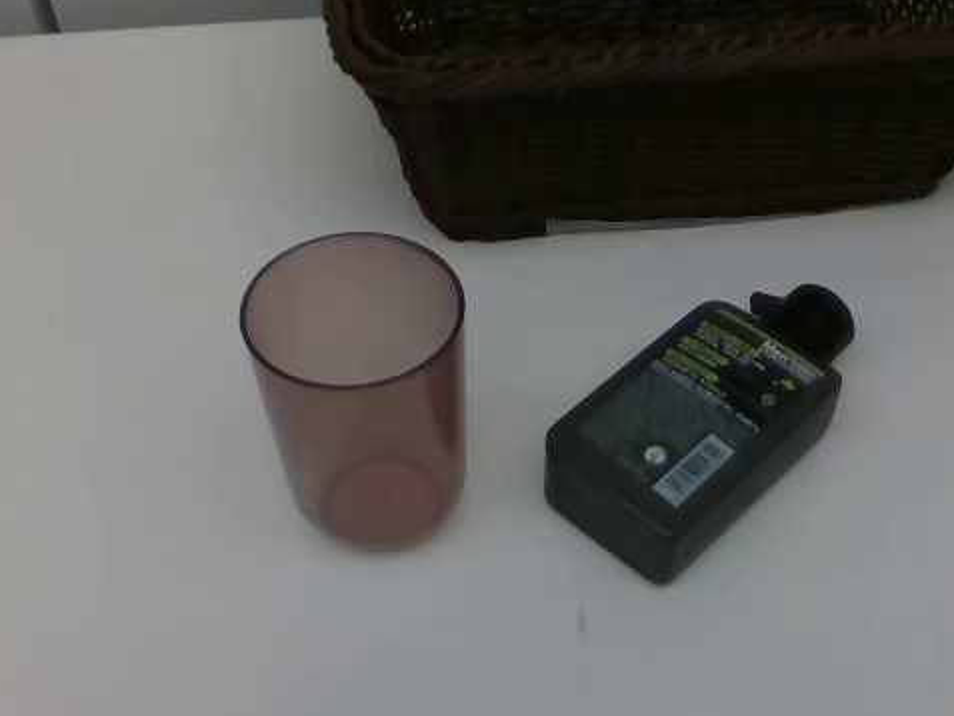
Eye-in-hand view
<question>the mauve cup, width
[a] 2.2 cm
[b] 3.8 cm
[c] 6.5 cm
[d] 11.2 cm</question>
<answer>[c] 6.5 cm</answer>
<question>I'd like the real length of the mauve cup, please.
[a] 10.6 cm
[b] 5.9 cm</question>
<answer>[a] 10.6 cm</answer>
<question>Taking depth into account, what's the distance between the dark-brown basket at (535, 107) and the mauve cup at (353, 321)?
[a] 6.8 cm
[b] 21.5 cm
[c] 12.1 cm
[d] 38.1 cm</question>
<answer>[c] 12.1 cm</answer>
